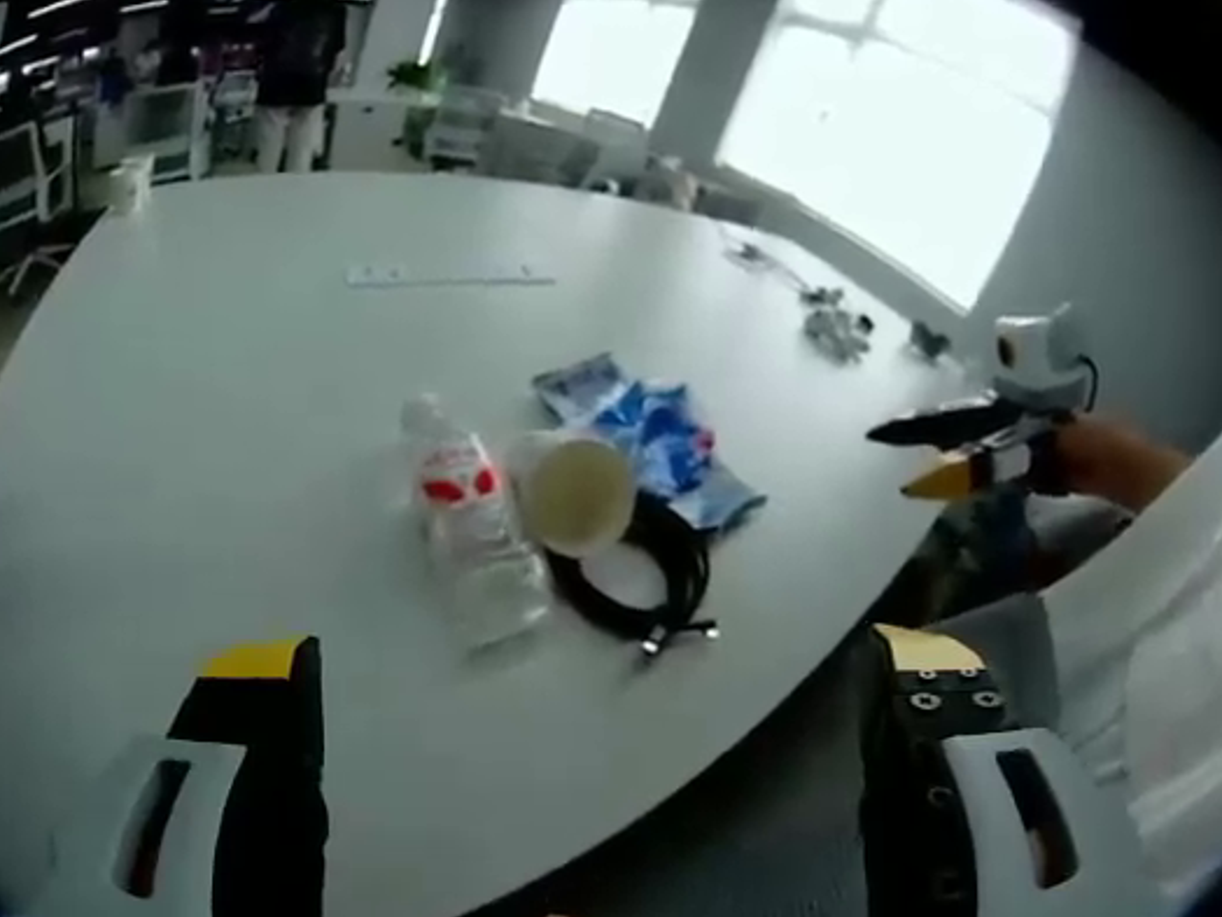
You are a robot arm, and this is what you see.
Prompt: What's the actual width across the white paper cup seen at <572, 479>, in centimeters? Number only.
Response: 7.1

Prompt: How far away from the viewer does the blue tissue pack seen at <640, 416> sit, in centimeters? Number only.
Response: 40.5

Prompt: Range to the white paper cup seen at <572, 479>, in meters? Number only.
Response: 0.280

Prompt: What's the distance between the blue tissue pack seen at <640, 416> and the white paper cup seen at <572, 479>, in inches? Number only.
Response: 5.6

